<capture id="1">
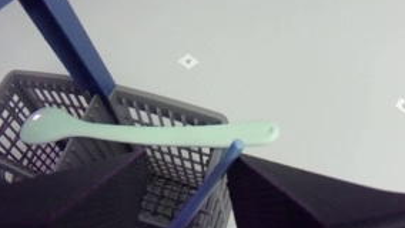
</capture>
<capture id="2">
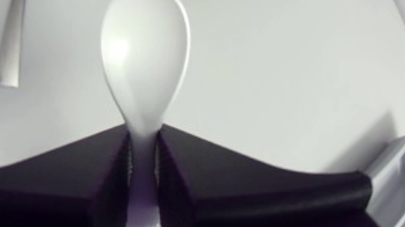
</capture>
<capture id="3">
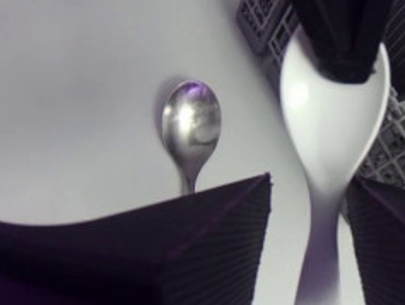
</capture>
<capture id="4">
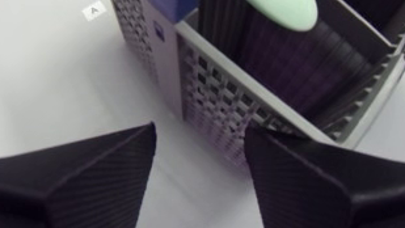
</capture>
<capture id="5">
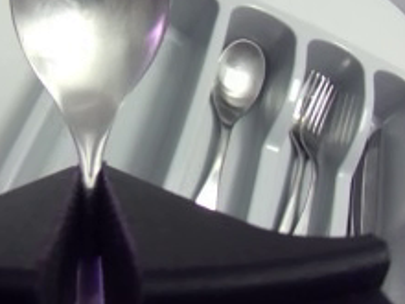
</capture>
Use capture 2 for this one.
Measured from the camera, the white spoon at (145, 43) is 0.098 meters away.
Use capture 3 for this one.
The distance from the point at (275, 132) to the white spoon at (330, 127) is 0.195 meters.
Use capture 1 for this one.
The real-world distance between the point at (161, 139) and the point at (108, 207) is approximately 0.077 meters.
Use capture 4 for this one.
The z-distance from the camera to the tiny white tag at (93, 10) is 0.226 meters.
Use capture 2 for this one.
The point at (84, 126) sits 0.212 meters from the camera.
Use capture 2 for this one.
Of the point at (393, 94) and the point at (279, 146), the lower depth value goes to the point at (279, 146).
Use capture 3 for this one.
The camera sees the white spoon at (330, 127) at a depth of 0.106 meters.
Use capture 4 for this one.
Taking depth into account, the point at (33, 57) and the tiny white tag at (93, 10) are 0.064 meters apart.
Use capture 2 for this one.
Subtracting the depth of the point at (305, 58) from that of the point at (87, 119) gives -0.127 meters.
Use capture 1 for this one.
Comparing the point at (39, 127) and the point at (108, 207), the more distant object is the point at (39, 127).
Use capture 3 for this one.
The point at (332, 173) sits 0.102 meters from the camera.
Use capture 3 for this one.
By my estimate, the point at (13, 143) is 0.269 meters from the camera.
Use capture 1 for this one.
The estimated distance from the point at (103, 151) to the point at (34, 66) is 0.231 meters.
